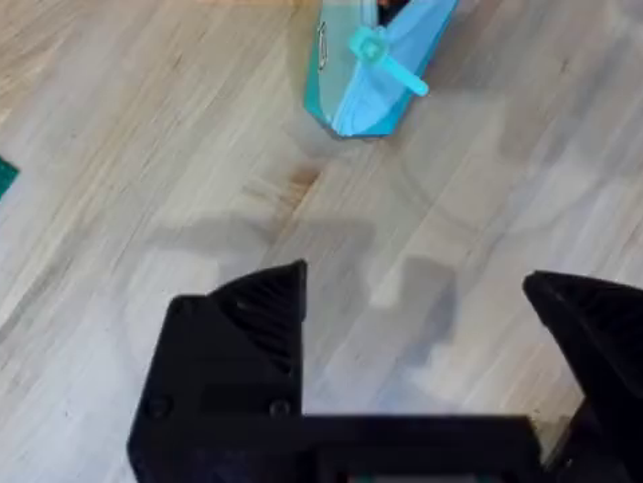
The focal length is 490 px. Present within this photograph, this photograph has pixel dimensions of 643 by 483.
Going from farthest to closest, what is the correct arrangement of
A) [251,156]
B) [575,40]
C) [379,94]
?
[575,40] → [251,156] → [379,94]

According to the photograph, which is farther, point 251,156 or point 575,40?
point 575,40

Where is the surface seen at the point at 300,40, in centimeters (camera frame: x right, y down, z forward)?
(-1.7, -16.6, 40.6)

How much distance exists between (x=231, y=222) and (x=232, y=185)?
0.029m

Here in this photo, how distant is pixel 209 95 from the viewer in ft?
1.299

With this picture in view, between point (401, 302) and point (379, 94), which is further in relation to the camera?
point (401, 302)

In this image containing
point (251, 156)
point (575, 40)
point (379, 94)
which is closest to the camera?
point (379, 94)

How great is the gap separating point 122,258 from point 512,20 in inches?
15.01

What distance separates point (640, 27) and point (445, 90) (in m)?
0.185

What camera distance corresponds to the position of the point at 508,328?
406 mm

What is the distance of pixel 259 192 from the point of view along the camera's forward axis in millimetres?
394

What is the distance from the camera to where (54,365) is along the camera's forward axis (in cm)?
37.1

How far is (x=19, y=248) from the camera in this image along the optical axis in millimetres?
374

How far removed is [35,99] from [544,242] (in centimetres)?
43.0

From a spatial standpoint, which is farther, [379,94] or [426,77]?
[426,77]

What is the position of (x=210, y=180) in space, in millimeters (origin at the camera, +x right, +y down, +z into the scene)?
(-89, -49, 391)

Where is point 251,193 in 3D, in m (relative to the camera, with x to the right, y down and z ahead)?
(-0.057, -0.038, 0.393)

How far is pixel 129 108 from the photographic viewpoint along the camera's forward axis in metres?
0.389

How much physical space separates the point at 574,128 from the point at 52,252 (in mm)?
441

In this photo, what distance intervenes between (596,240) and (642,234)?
4.1cm

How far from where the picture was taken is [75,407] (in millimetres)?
370

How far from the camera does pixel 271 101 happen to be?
1.313 feet

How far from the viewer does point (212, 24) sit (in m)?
0.400
